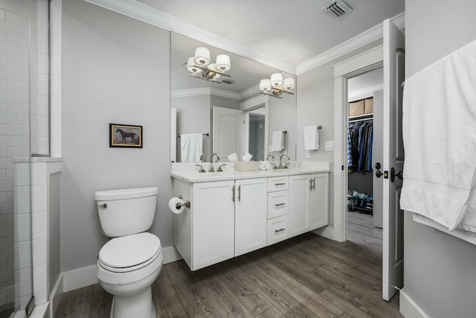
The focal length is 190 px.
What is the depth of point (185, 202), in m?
1.52
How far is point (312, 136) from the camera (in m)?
2.61
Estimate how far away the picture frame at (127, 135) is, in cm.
167.0
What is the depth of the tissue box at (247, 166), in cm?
230.9
